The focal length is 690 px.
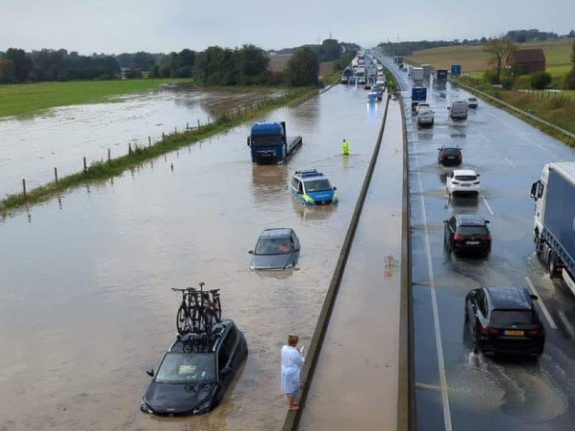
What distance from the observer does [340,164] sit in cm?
4323

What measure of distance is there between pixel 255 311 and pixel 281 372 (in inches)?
216

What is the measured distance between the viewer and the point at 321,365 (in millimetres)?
15050

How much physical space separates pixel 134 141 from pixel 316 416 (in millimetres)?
55414

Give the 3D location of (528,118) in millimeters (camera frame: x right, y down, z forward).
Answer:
(22580, -9141, 64413)

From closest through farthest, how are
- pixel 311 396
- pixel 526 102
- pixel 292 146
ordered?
pixel 311 396
pixel 292 146
pixel 526 102

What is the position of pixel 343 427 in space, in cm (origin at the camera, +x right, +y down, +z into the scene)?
(102, 385, 1251)

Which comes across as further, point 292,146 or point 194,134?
point 194,134

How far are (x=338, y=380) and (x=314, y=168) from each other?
95.9ft

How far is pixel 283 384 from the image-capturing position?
12759 millimetres

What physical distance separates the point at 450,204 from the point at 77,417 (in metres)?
21.3

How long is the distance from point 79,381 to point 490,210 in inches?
793

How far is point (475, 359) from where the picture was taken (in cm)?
1531

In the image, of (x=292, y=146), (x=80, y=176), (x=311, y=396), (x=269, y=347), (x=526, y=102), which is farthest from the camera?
(x=526, y=102)

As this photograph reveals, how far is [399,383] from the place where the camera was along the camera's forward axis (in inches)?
524

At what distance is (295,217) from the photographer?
98.6ft

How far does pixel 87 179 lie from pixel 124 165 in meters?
5.00

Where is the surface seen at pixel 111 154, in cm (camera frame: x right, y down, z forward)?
(-1415, -489, 5547)

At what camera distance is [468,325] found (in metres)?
17.1

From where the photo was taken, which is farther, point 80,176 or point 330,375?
point 80,176

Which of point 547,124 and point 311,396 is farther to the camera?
point 547,124

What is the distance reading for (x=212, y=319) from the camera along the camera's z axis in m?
16.6

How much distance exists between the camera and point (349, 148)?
50.4m
